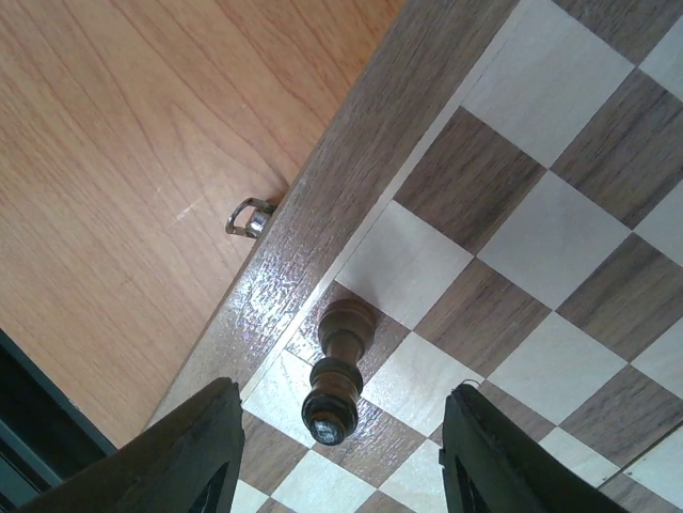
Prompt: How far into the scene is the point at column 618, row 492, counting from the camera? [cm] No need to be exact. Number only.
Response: 14

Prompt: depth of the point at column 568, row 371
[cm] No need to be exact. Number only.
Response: 13

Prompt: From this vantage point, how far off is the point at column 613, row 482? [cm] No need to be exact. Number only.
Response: 14

